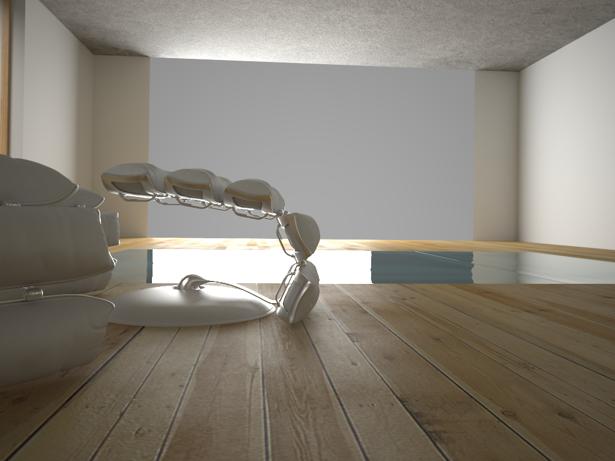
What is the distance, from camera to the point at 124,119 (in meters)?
7.18

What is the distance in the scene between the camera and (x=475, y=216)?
300 inches

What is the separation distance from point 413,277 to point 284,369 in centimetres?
175

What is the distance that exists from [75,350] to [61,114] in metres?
5.81

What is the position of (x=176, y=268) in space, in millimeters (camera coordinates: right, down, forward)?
(-732, 299, 2971)

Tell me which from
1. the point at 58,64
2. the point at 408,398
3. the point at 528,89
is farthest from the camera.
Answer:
the point at 528,89

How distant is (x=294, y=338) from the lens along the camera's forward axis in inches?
49.7

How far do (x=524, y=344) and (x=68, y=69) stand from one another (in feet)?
20.7

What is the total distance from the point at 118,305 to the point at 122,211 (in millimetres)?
6006

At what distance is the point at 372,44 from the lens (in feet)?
21.6

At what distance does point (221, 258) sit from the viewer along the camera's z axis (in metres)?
3.71

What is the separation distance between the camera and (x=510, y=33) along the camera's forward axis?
20.2 ft

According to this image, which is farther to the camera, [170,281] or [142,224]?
[142,224]

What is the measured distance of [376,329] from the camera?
138cm

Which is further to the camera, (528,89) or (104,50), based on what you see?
(528,89)

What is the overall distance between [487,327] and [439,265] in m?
2.01

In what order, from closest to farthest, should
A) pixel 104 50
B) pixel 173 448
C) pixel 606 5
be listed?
pixel 173 448
pixel 606 5
pixel 104 50

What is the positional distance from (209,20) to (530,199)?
15.7 feet

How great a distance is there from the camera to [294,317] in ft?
4.49

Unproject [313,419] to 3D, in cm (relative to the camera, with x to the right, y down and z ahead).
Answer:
(1, 29, 76)

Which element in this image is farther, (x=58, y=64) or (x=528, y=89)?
(x=528, y=89)

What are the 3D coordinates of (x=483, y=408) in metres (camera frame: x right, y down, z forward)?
(0.27, 0.29, 0.81)

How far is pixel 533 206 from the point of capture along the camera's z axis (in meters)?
7.23
